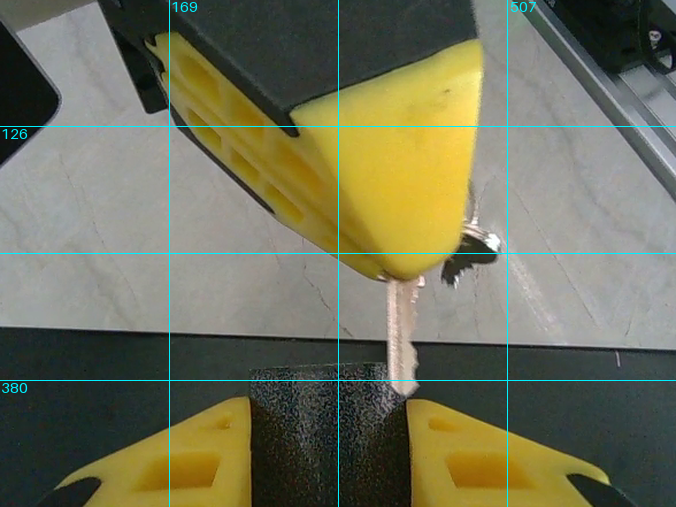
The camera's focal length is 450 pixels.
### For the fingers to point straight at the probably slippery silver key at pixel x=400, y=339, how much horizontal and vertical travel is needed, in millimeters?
12 mm to the right, then 23 mm up

